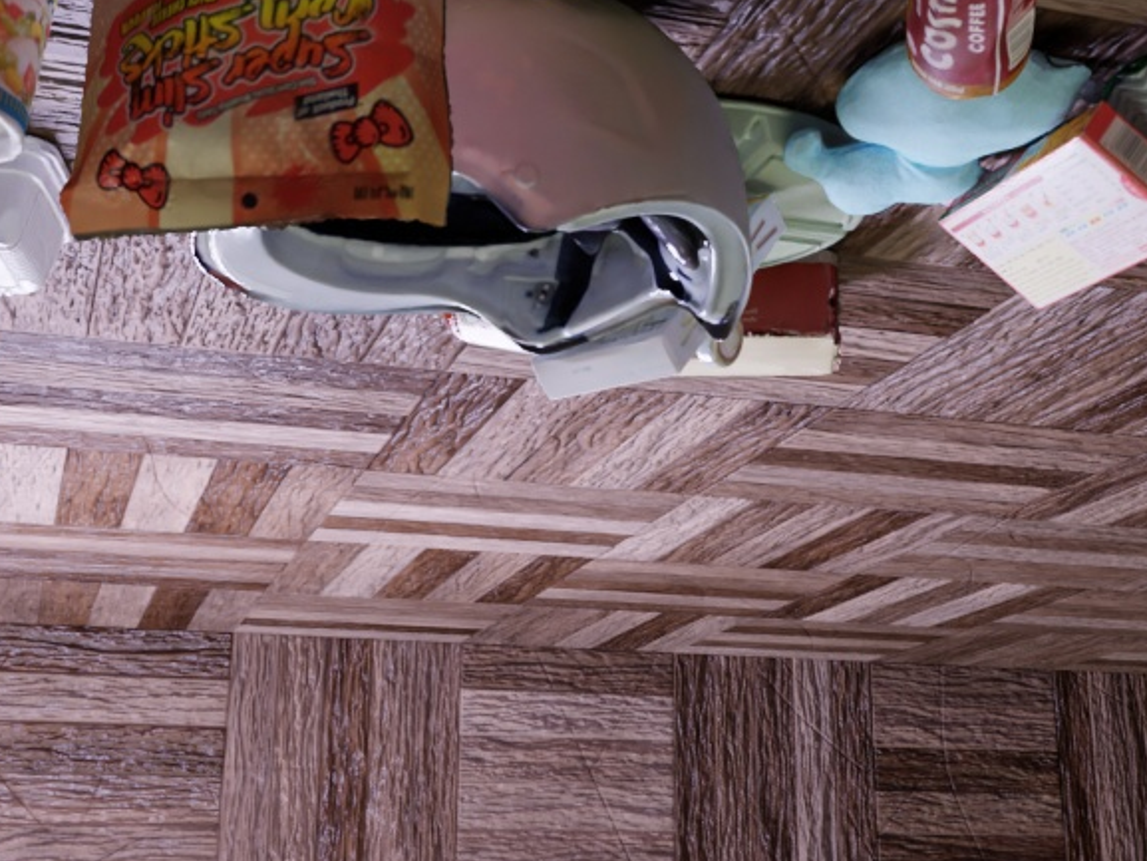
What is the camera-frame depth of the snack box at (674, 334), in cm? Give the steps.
Edge pixels: (541, 391), (783, 223)
Physical span across the view ≈ 15.8 cm
Apparent span = √((783 − 541)² + (391 − 223)²) = 295 px
Focal length ≈ 1820 px
Depth = focal length × physical span ÷ apparent span = 1820 × 15.8 ÷ 295 = 97.5 cm
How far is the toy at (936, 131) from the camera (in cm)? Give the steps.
Edge pixels: (835, 207), (1044, 55)
Physical span across the view ≈ 13.1 cm
Apparent span = √((1044 − 835)² + (207 − 55)²) = 258 px
Depth = focal length × physical span ÷ apparent span = 1820 × 13.1 ÷ 258 = 92.4 cm
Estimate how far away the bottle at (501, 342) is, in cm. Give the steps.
Edge pixels: (448, 333), (739, 344)
Physical span across the view ≈ 17.9 cm
Apparent span = √((739 − 448)² + (344 − 333)²) = 291 px
Depth = focal length × physical span ÷ apparent span = 1820 × 17.9 ÷ 291 = 112.0 cm
